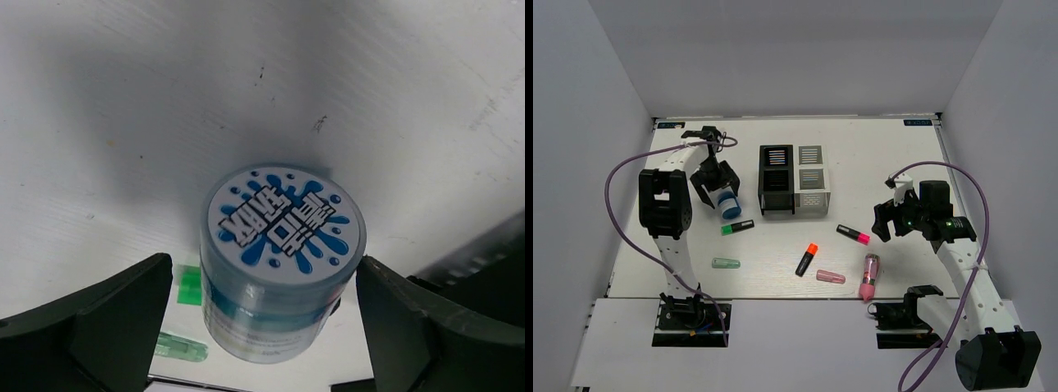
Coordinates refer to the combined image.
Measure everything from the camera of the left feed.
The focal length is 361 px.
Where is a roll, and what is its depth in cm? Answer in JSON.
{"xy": [281, 265], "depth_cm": 12.1}
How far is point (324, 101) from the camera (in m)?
0.14
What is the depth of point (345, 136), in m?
0.15
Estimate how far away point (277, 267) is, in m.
0.12
